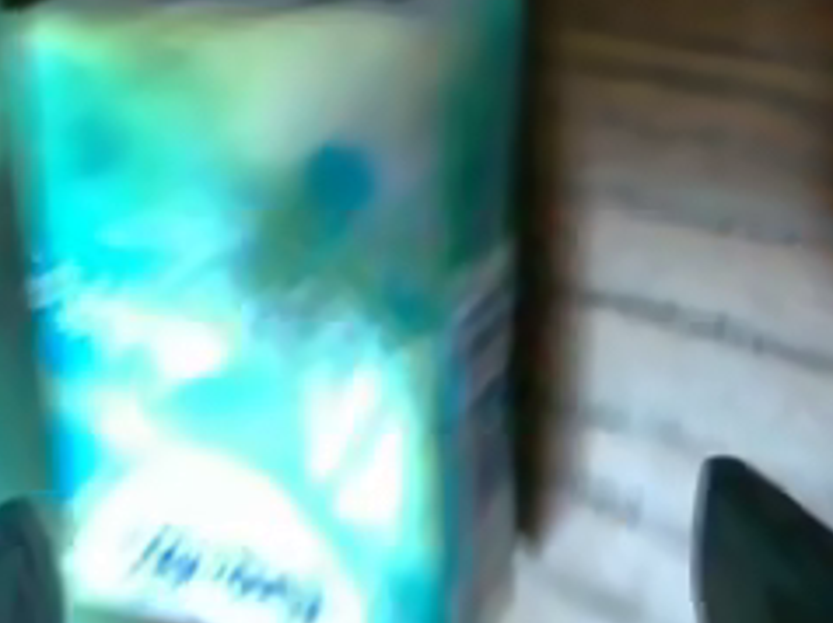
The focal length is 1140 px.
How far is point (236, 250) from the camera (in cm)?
11.2
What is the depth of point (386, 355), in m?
0.109
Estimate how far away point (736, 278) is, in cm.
12.1
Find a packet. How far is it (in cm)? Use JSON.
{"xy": [271, 120], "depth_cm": 10.8}
